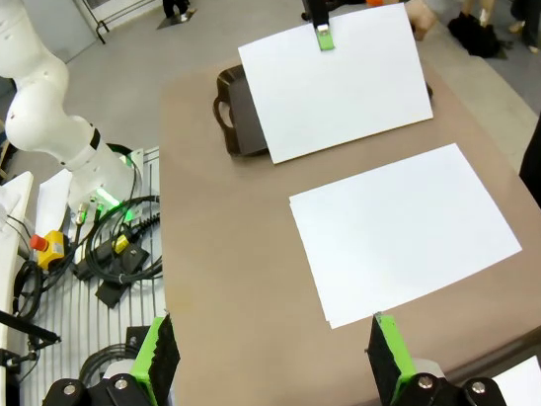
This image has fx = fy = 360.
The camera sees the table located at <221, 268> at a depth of 52.5cm.
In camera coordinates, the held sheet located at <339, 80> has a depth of 56.1cm.
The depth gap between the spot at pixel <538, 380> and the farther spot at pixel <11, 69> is 19.4cm.
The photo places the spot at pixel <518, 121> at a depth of 156.0cm.
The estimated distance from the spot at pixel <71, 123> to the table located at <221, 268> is 45.3cm.
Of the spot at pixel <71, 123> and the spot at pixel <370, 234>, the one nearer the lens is the spot at pixel <370, 234>.
